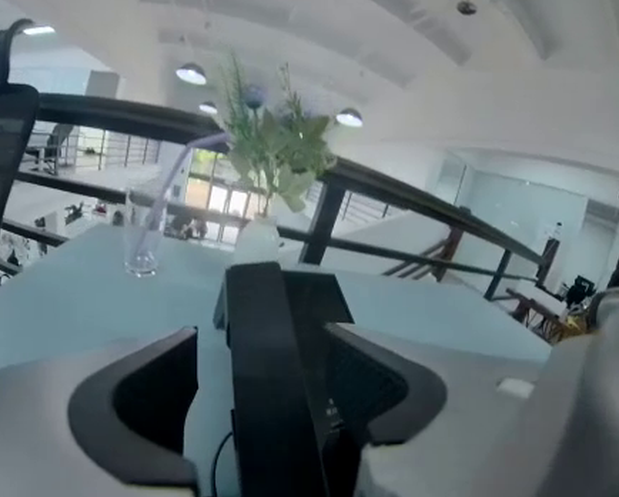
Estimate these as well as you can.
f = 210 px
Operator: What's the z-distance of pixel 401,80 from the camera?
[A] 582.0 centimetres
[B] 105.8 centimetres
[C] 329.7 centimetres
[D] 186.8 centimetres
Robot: [C] 329.7 centimetres
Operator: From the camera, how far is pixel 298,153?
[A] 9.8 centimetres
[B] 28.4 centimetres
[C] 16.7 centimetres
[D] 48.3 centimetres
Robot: [B] 28.4 centimetres
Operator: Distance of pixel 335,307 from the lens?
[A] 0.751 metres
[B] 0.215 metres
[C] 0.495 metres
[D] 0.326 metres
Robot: [B] 0.215 metres
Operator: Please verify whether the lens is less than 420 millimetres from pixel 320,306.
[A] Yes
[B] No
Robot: [A] Yes
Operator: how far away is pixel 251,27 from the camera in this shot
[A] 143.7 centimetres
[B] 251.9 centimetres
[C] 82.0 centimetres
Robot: [B] 251.9 centimetres
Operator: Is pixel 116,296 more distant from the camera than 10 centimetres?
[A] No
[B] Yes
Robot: [B] Yes
